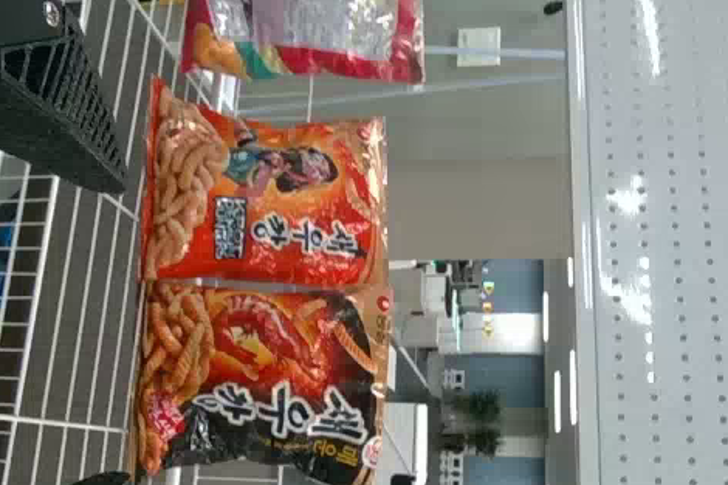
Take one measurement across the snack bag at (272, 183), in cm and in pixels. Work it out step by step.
Actual size ~ 20.0 cm
Opposite edges: (146, 178), (384, 189)
Apparent size = sqrt((384 - 146)**2 + (189 - 178)**2) = 238 px
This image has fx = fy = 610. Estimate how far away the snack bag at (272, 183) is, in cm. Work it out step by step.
Distance from the camera = focal length * actual size / apparent size = 610 * 20.0 / 238 = 51.3 cm
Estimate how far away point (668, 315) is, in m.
0.492
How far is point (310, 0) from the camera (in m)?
0.533
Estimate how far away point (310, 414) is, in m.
0.470
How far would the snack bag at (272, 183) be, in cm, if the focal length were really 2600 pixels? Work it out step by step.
Distance from the camera = focal length * actual size / apparent size = 2600 * 20.0 / 238 = 218.5 cm
